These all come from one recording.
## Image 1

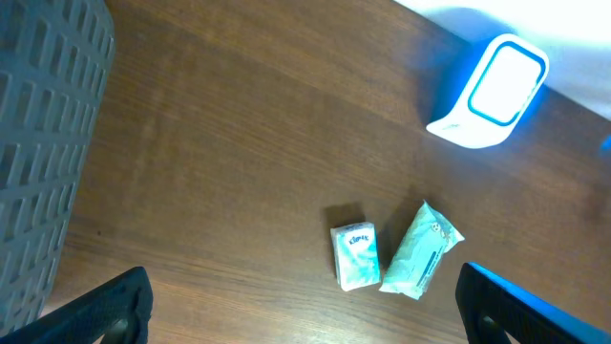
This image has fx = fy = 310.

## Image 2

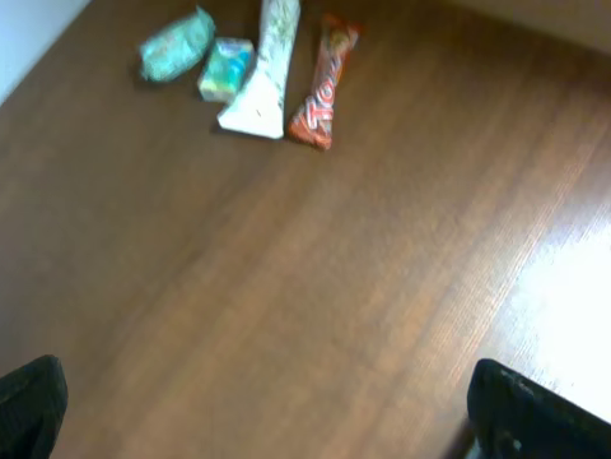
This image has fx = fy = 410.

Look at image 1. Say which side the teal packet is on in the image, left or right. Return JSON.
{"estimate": "right"}
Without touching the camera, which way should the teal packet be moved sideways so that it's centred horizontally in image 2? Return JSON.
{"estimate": "right"}
